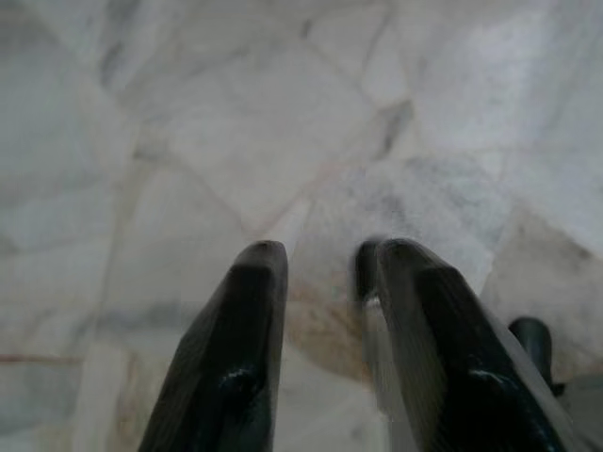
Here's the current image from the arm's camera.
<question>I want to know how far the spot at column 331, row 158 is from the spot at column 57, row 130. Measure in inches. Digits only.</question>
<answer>24.7</answer>
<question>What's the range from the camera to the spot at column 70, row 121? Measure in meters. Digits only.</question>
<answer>0.831</answer>
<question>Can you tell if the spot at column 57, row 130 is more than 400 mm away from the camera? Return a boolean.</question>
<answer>true</answer>
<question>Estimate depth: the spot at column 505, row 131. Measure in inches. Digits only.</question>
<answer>25.7</answer>
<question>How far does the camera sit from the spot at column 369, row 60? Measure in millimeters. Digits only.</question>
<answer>695</answer>
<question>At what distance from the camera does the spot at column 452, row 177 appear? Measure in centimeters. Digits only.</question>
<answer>65.2</answer>
